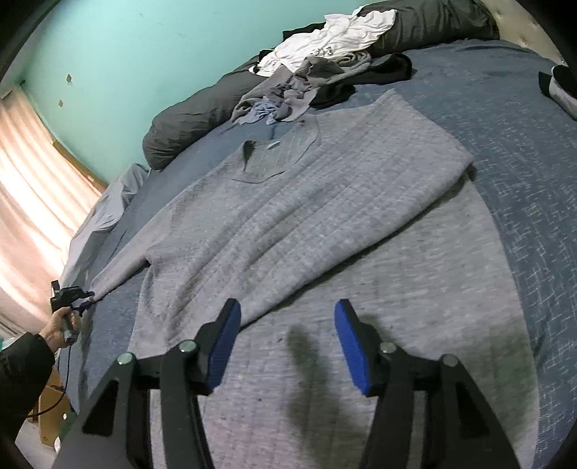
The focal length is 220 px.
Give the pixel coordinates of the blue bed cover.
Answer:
(522, 152)

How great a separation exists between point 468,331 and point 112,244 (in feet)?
3.502

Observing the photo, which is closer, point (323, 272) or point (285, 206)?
point (323, 272)

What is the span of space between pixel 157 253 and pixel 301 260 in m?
0.272

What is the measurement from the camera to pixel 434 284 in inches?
4.86

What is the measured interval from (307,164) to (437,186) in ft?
0.525

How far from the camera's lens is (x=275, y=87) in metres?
0.492

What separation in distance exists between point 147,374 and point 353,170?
0.777ft

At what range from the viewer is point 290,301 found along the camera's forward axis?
173 millimetres

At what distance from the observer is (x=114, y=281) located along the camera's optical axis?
1.390ft

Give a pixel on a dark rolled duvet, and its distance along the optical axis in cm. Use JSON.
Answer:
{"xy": [202, 115], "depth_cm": 76.9}

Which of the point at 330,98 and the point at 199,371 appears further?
the point at 330,98

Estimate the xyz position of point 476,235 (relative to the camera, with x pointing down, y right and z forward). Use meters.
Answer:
(-0.009, 0.140, 0.120)

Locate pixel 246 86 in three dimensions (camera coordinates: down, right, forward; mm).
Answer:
(-618, -160, 678)

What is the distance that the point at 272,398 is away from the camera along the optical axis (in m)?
0.129

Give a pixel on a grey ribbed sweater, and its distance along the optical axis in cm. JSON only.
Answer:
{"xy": [324, 201], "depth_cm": 21.0}

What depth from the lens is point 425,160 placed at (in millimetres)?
168

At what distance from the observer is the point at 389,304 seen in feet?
0.435

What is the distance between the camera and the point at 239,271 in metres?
0.210

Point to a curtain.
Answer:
(32, 201)

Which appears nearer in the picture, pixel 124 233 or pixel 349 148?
pixel 349 148
